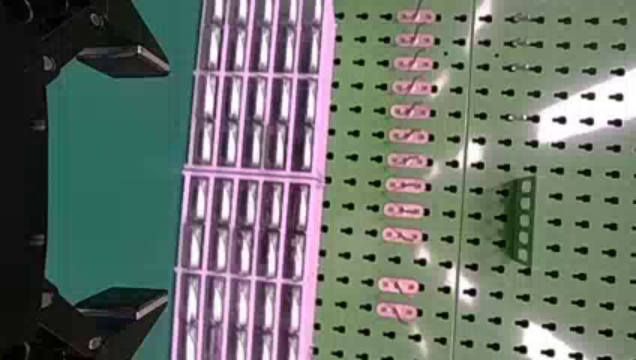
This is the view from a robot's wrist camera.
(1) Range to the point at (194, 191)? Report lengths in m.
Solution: 0.537 metres.
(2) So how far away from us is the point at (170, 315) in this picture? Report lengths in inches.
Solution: 20.7 inches.
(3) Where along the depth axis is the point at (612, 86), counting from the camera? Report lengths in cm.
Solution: 61.6 centimetres.
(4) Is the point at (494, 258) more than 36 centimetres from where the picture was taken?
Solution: Yes.
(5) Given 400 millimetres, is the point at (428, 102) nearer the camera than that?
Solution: No.
